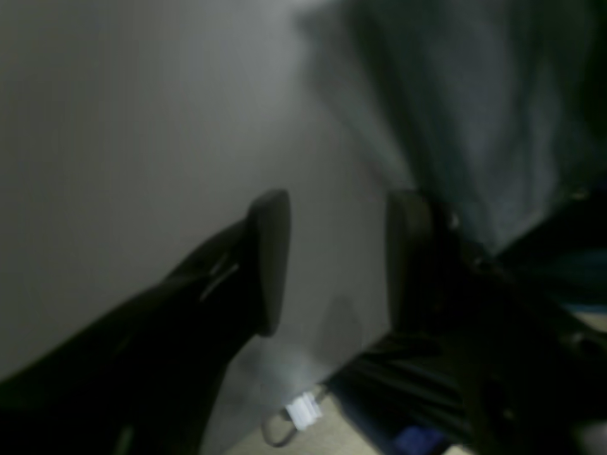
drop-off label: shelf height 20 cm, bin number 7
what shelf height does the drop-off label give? 20 cm
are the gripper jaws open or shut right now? The jaws are open, with a gap between them.
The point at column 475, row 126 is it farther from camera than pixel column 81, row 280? Yes
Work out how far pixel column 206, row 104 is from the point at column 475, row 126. About 14.0 cm.
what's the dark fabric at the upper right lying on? a plain grey surface
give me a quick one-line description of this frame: A blurry, dim close-up of two dark gripper fingers over a grey surface, with dark greenish-grey fabric at the upper right and dark items and a small white object near the bottom.
